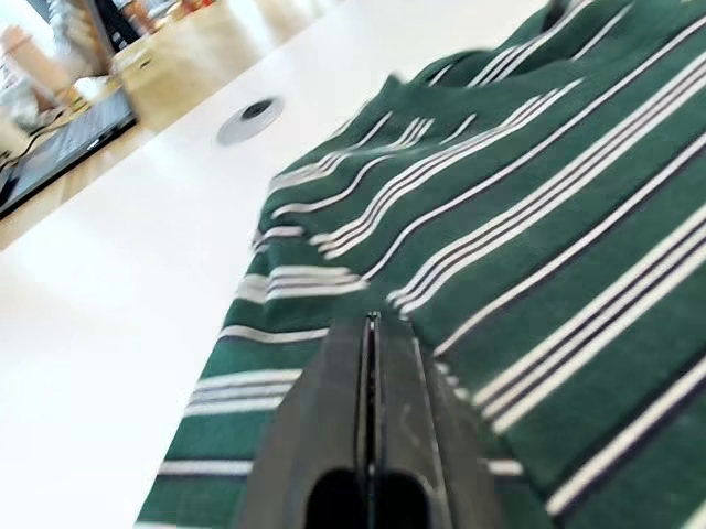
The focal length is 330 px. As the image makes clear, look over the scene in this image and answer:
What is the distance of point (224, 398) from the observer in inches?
3.80

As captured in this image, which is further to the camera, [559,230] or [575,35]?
[575,35]

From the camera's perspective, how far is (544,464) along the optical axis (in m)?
0.065

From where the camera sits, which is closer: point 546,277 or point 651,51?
point 546,277

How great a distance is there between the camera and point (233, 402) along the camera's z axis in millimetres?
95

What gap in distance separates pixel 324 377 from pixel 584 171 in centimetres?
9.8

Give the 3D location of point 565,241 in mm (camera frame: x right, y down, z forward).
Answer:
(54, -12, 89)

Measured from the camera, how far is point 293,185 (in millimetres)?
151

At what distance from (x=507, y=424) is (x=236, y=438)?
2.68 inches

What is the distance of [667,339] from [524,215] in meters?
0.047

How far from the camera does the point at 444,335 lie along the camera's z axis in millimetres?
87

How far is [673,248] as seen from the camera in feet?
0.257

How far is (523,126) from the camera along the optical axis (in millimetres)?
127

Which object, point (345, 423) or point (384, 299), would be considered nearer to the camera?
point (345, 423)

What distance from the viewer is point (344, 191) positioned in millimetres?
141

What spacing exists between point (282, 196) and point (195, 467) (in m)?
0.105

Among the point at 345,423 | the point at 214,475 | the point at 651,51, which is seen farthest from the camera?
the point at 651,51

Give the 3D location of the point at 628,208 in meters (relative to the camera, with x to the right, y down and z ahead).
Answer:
(0.070, -0.021, 0.088)

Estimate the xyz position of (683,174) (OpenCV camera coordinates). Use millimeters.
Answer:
(87, -31, 89)

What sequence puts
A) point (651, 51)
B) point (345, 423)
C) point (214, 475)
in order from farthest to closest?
point (651, 51), point (214, 475), point (345, 423)

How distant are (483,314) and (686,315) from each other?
0.041 metres

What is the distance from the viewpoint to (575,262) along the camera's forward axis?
0.084 meters
